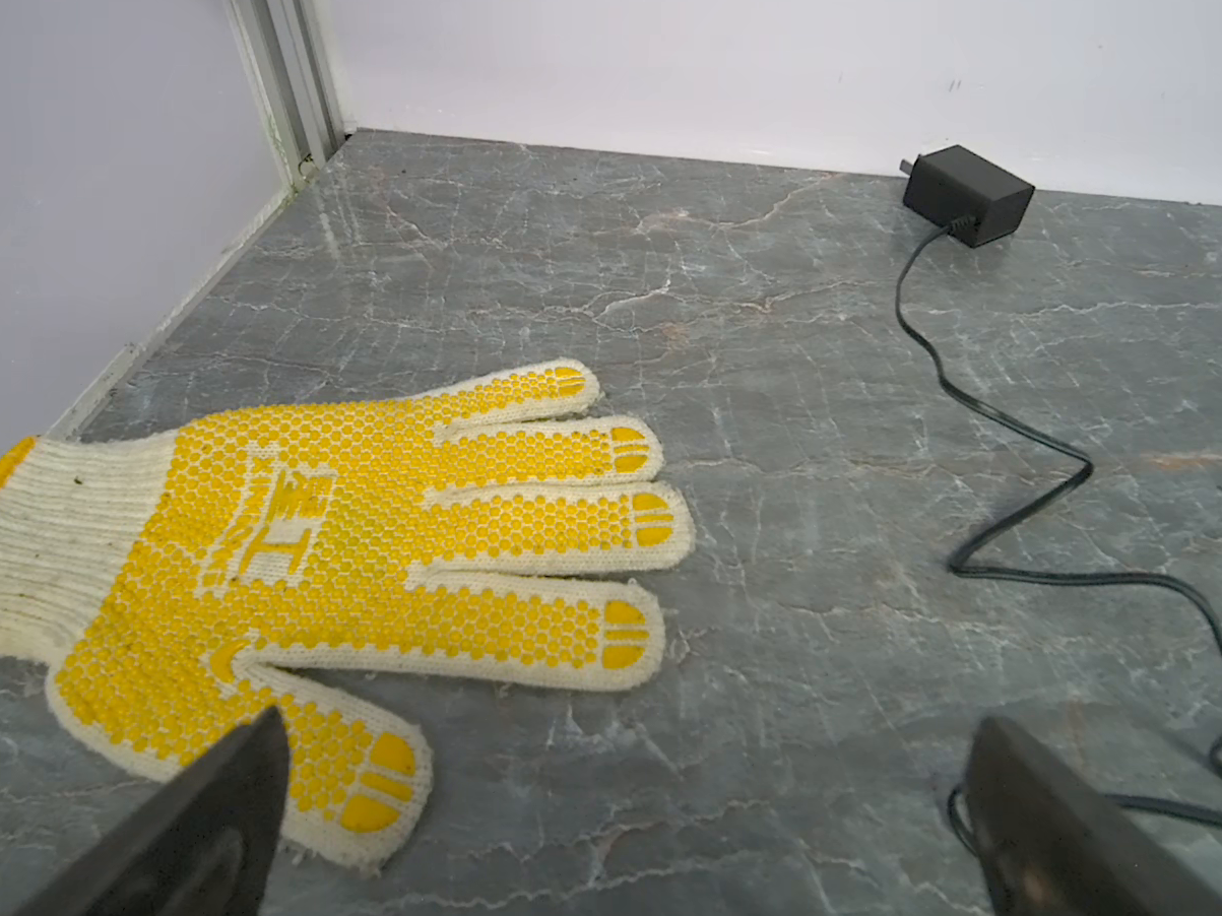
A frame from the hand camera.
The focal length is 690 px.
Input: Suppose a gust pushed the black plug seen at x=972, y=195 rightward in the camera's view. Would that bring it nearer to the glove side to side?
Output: No
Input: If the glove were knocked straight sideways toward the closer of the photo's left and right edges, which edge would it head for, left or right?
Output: Left
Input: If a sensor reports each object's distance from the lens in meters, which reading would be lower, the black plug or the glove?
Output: The glove
